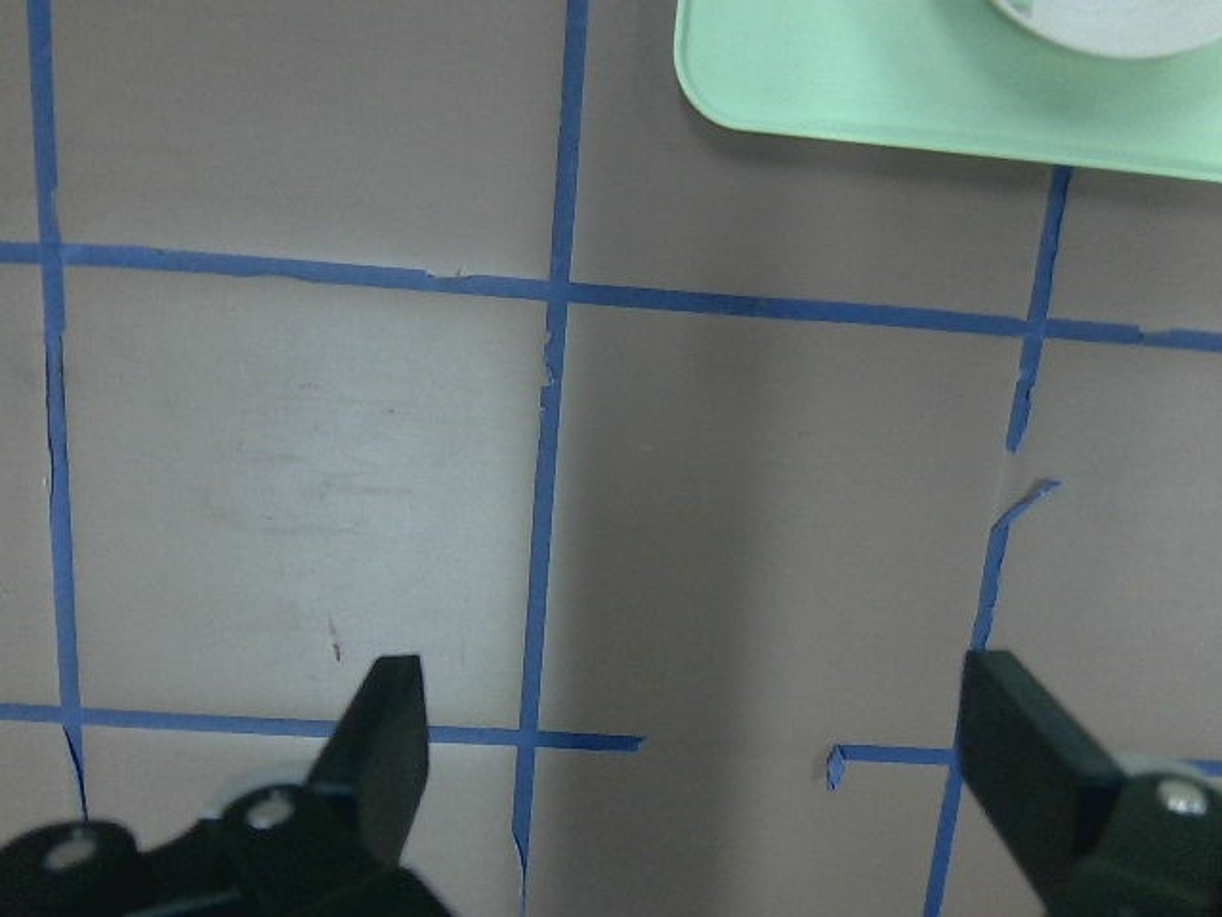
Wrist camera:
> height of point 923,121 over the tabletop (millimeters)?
approximately 0 mm
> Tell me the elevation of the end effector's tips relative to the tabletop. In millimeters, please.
approximately 295 mm
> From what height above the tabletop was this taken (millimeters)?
approximately 440 mm
